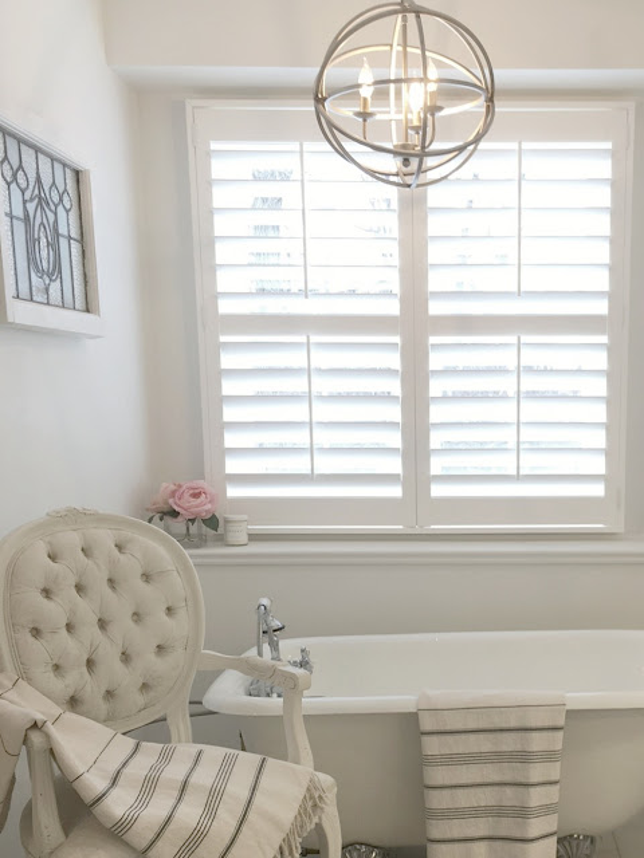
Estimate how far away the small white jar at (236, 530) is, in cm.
247.9
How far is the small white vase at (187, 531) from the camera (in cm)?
252.7
